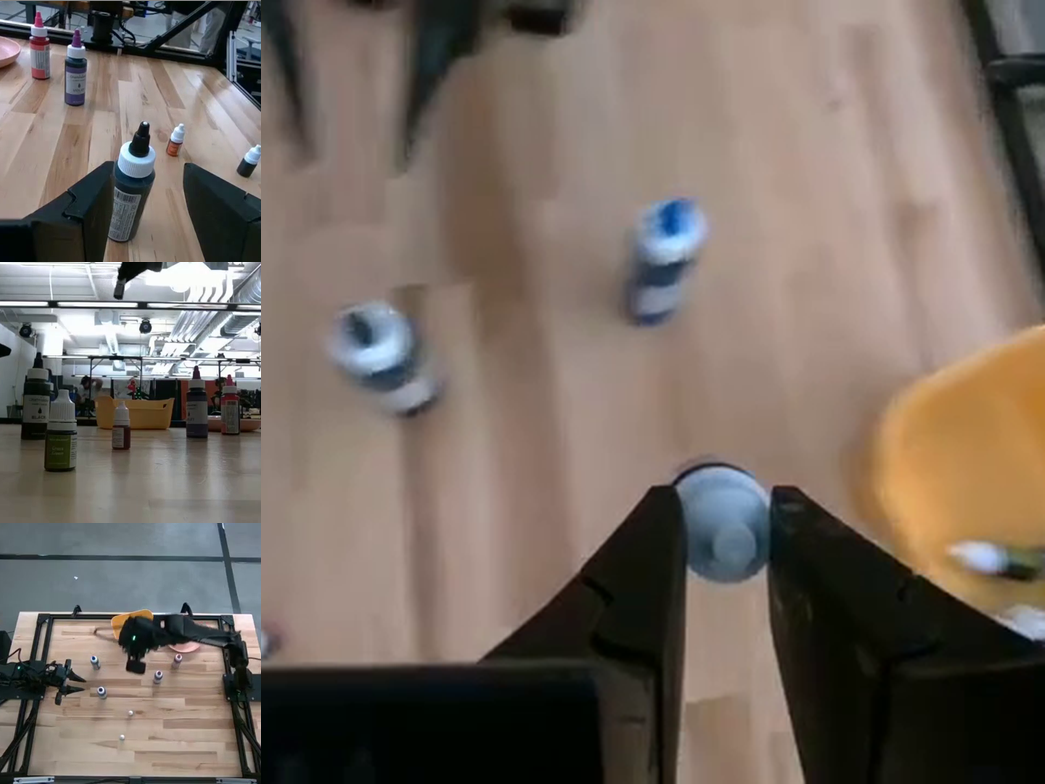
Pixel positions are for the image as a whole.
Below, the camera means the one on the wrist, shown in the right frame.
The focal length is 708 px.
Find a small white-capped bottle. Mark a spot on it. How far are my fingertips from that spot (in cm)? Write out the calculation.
Where the fingertips would meet: at (730, 514), depth ≈ 10.9 cm
Small white-capped bottle: at (714, 523), depth ≈ 10.5 cm
Forward = object depth - fingertip depth = 10.5 - 10.9 = -0.4 cm
Right of the fingertips ≈ -0.3 cm
Down from the fingertips ≈ 0.1 cm
Total distance = √(forward² + right² + down²) = √((-0.4)² + (-0.3)² + 0.1²) = 0.5 cm
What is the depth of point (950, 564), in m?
0.41
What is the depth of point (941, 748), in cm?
5.0
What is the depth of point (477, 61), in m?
0.45
